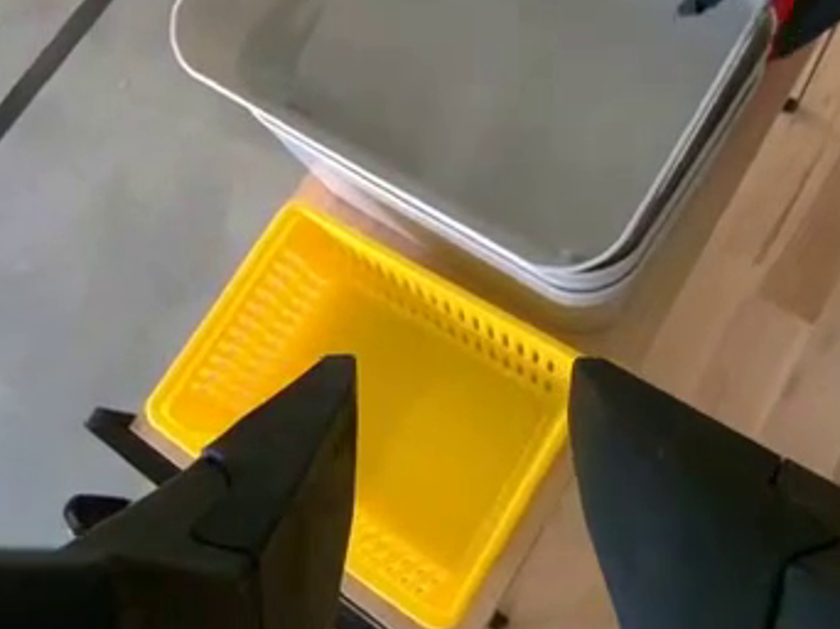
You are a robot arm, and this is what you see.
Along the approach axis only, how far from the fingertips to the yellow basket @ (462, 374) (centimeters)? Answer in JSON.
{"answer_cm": 23.6}
